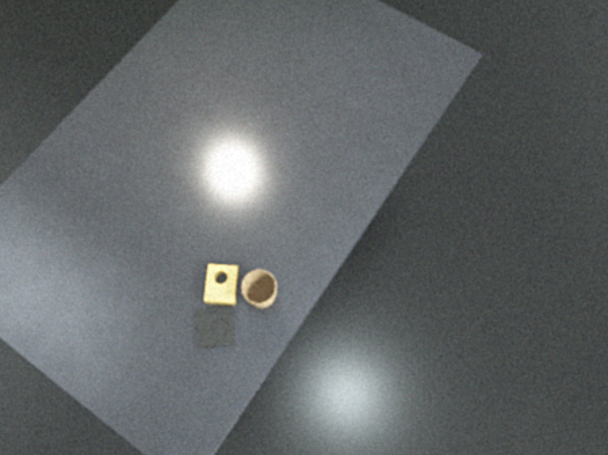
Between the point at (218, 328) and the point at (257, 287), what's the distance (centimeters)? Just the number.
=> 13
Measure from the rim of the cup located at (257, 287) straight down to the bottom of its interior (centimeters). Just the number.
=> 7
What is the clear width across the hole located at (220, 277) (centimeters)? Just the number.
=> 3
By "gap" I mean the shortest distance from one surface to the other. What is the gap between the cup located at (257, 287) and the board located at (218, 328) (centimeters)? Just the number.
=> 4
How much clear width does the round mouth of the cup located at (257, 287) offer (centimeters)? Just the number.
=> 8
